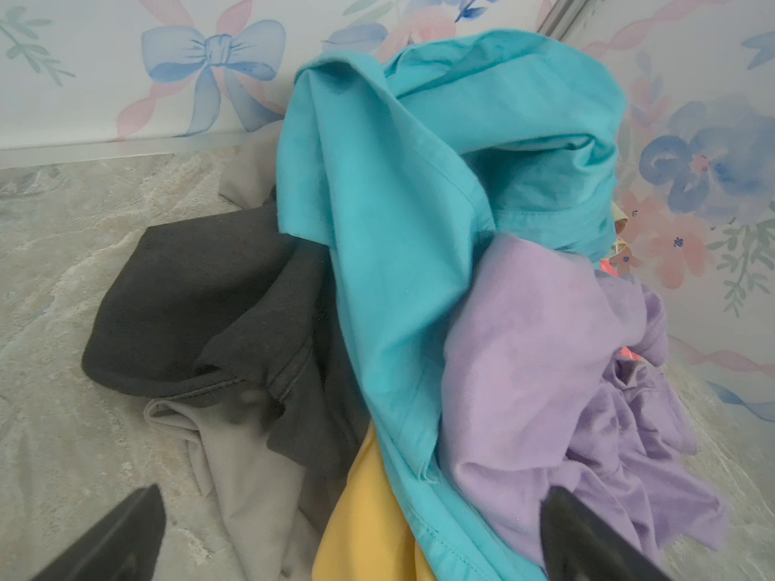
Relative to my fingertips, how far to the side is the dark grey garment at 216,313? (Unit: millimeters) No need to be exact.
left 93 millimeters

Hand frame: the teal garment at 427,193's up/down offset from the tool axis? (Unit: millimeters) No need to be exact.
up 29 millimeters

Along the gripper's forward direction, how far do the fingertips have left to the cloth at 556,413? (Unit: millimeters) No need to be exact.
121 millimeters

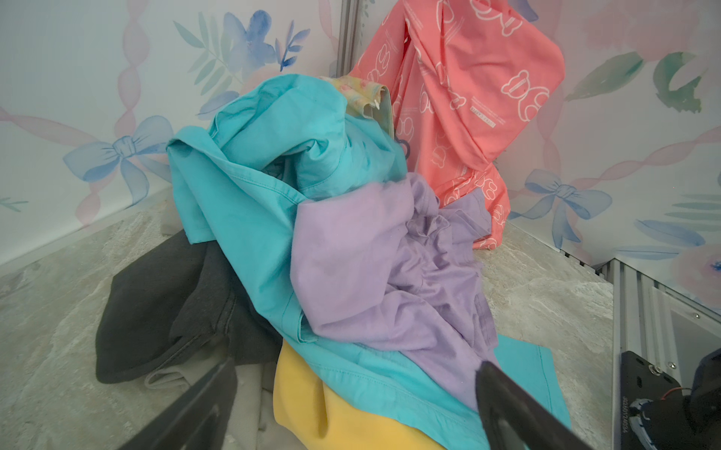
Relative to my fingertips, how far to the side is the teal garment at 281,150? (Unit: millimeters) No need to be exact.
left 70 millimeters

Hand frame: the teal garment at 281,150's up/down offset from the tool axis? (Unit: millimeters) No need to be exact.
up 41 millimeters

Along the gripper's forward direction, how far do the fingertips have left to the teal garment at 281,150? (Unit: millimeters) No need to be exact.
199 millimeters

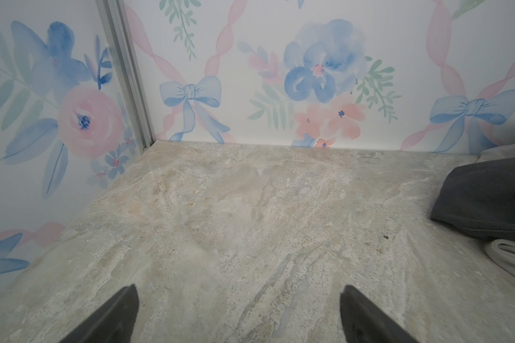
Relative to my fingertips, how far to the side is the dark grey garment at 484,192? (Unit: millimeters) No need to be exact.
right 308 millimeters

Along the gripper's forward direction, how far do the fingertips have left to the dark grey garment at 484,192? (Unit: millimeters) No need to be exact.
159 millimeters

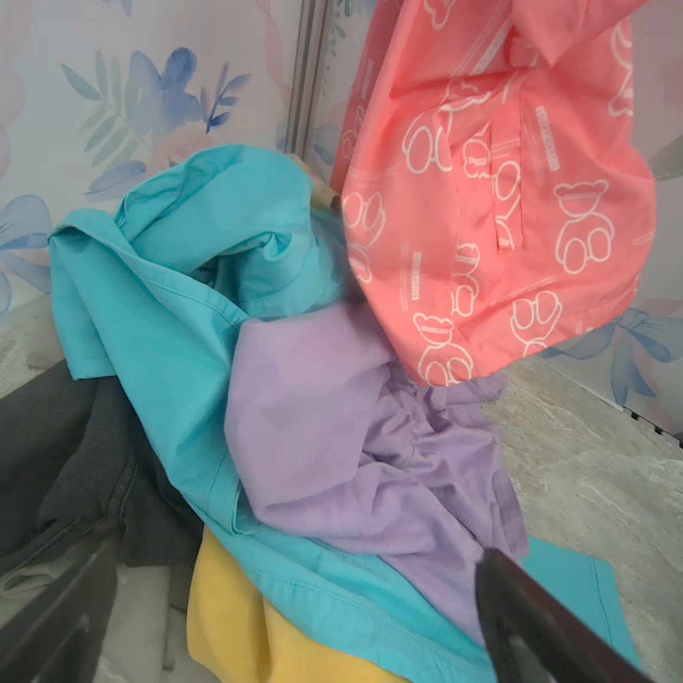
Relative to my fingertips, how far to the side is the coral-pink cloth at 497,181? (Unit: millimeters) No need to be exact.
right 149 millimeters

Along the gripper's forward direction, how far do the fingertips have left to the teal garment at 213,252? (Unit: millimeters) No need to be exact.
210 millimeters

